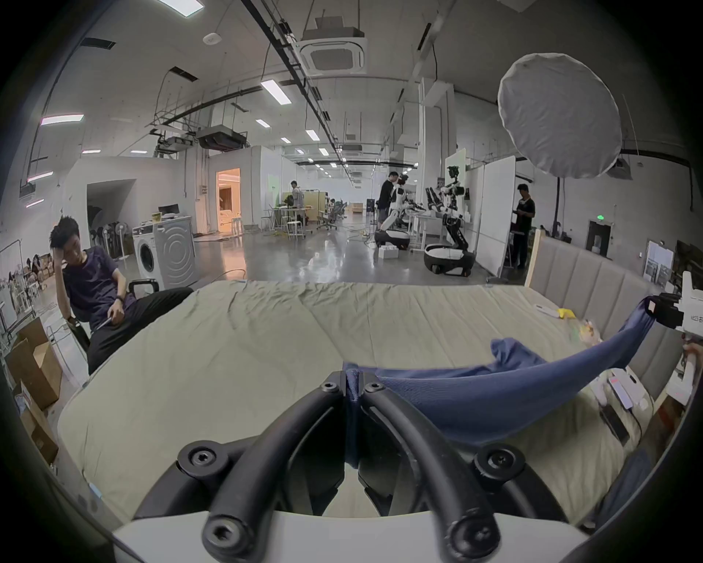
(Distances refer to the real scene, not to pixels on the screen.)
Straight-line distance, the spot at pixel (423,364) to the spot at pixel (268,315): 56.6 centimeters.
From the viewpoint of this photo, the spot at pixel (450,304) is 85.7 centimeters away.
In camera coordinates, the spot at pixel (268,315) has a depth of 74.7 centimeters.
